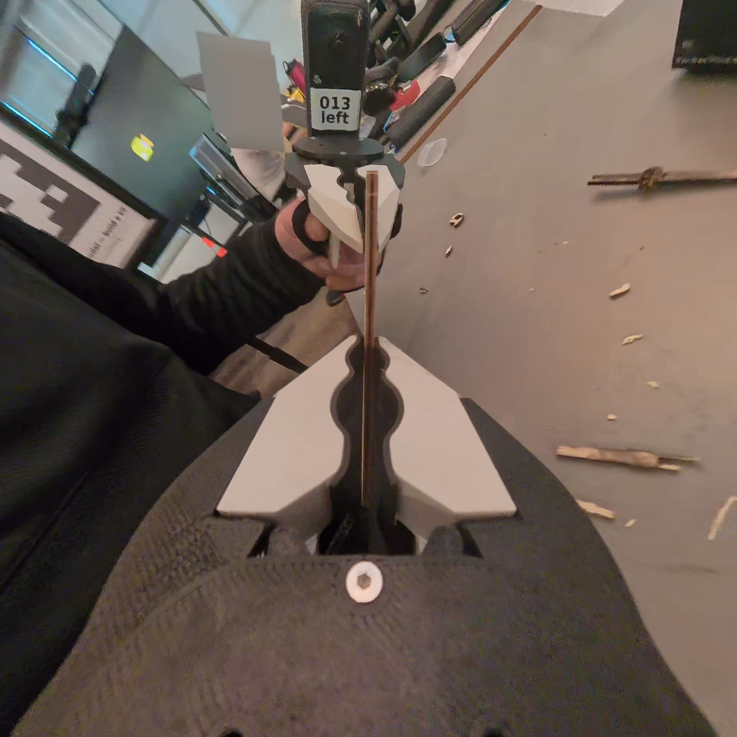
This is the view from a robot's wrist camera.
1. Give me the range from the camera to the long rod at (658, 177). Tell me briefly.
Its depth is about 20.8 cm.
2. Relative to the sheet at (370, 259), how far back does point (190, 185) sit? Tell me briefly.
290.1 cm, approximately.
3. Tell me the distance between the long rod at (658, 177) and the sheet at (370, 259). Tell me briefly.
I get 22.4 cm.
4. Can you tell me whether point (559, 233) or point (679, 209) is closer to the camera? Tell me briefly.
The nearer one is point (679, 209).
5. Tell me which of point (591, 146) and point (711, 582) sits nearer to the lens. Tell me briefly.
Point (711, 582) is the nearer one.
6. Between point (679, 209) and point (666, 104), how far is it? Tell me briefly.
It's about 11.7 cm.
